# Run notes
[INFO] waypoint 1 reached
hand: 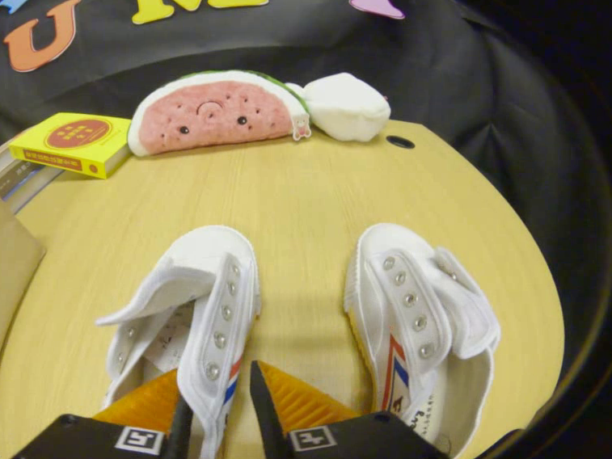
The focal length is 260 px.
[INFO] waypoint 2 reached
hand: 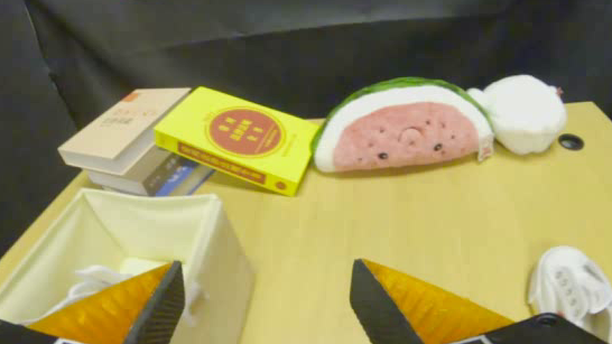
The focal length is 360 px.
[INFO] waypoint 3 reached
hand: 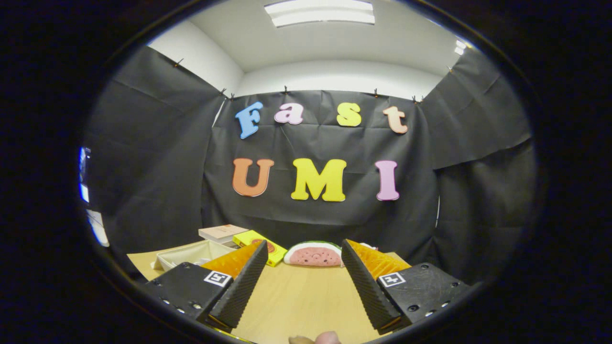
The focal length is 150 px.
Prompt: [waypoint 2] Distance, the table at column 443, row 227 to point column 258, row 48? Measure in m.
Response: 0.604

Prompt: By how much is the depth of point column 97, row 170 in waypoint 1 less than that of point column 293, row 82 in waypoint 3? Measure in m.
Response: 1.105

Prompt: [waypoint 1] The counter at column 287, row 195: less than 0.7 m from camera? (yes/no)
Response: Yes

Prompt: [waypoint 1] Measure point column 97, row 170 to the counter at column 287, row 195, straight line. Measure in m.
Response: 0.323

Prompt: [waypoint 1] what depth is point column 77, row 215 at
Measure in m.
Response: 0.264

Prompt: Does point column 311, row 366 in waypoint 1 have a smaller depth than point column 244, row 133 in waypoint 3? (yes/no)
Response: Yes

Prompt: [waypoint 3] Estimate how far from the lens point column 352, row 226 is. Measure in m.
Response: 0.920

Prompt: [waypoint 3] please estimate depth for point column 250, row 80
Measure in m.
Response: 1.604

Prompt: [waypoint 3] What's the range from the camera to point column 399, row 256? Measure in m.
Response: 0.819

